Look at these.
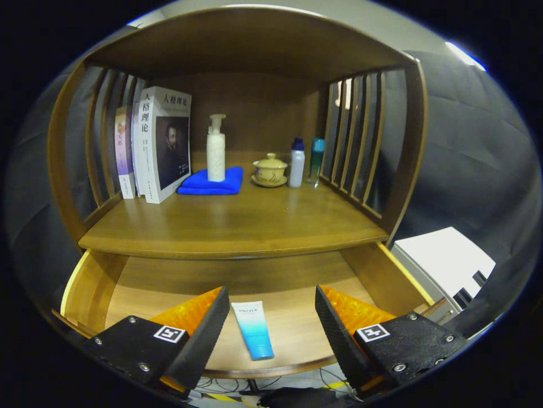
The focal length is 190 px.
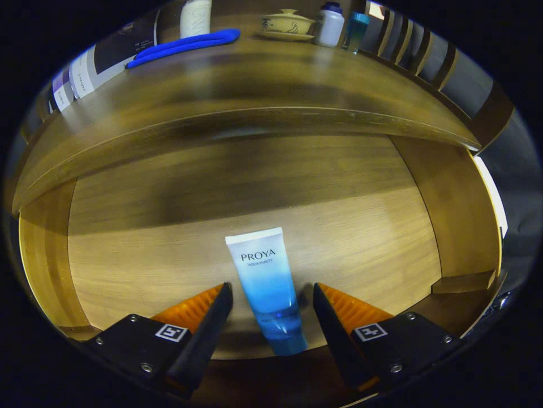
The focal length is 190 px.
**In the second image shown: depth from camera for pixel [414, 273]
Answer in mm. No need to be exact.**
148 millimeters

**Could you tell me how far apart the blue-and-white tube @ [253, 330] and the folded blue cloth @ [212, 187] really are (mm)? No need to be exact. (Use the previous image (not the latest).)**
313 millimeters

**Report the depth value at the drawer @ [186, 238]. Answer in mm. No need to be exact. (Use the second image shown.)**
152 millimeters

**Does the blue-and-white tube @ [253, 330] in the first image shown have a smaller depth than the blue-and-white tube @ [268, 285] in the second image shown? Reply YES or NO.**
NO

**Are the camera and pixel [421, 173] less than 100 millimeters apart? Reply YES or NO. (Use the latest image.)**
NO

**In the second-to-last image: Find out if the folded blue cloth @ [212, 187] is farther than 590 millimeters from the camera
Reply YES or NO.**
NO

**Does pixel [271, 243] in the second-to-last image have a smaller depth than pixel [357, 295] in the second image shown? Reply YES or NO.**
NO

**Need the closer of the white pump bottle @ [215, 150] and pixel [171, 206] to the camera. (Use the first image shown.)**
pixel [171, 206]

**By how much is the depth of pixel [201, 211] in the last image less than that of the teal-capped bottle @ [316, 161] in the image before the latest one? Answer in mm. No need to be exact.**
293 millimeters

